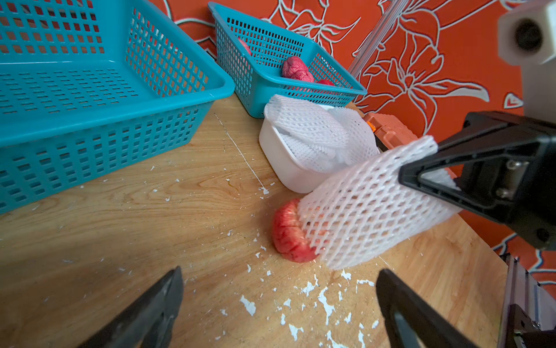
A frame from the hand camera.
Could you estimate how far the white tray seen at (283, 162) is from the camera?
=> 29.5 cm.
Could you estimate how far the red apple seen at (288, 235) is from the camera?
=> 21.2 cm.
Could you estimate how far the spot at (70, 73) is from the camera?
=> 27.1 cm.
